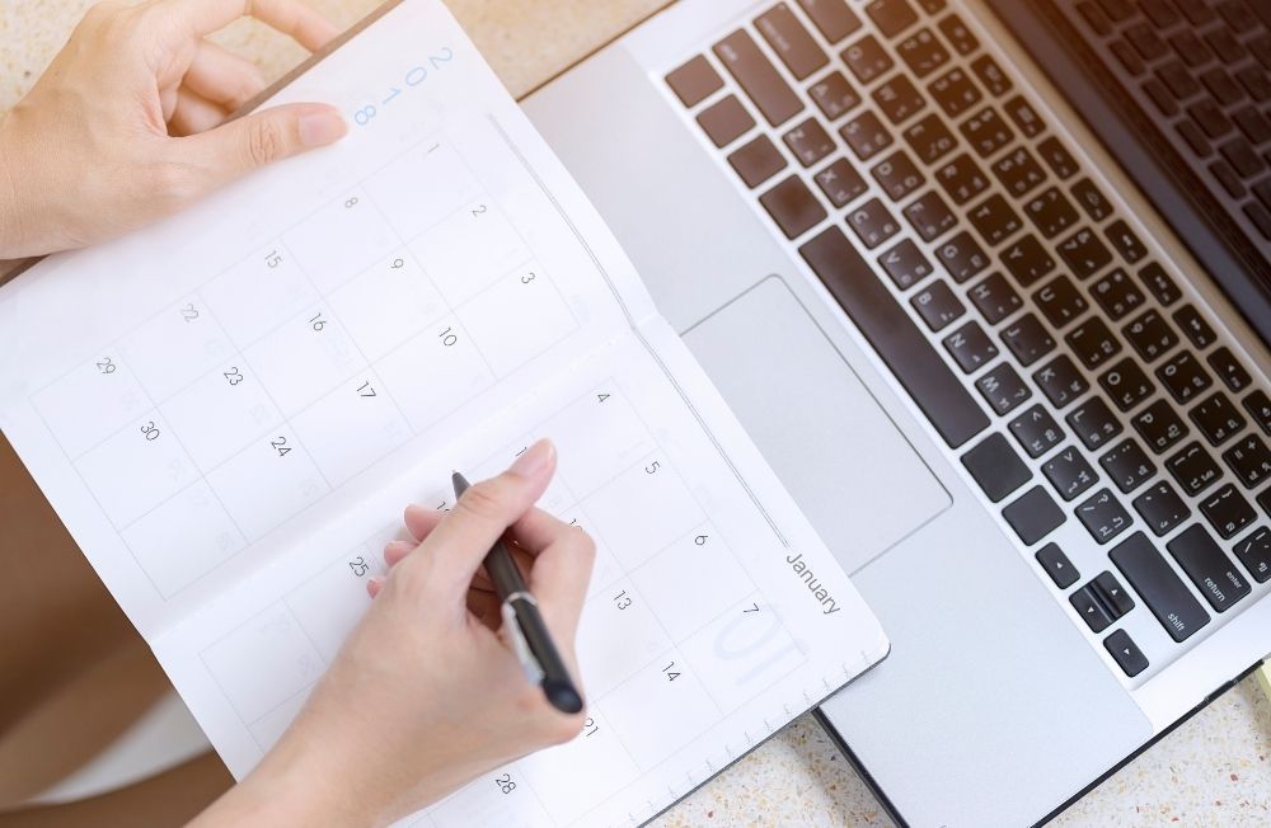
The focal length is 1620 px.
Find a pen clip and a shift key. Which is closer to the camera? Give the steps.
Pen clip: pixel (520, 638), depth: about 52.1 cm
Shift key: pixel (1159, 587), depth: about 62.8 cm
Compare the depths: 52.1 < 62.8
Closer: pen clip
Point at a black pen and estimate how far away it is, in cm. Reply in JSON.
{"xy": [526, 624], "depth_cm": 52.3}
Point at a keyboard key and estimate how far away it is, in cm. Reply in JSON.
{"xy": [894, 337], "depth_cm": 64.4}
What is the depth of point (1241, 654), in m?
0.629
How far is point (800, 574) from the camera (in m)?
0.612
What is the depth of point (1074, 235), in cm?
65.4
